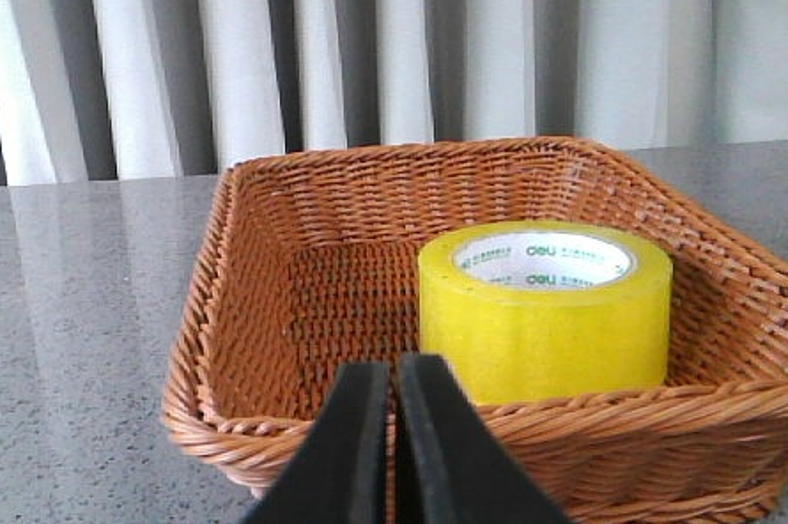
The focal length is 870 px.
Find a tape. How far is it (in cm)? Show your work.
Position in the image: (540, 308)
Edges: (419, 314), (667, 308)
Apparent span = sqrt((667 - 419)^2 + (314 - 308)^2) = 248 px
Physical span ≈ 10.3 cm
Distance from the camera = focal length * physical span / apparent span = 870 * 10.3 / 248 = 36.1 cm
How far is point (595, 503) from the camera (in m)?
0.287
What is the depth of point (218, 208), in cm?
45.5
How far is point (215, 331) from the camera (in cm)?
31.6
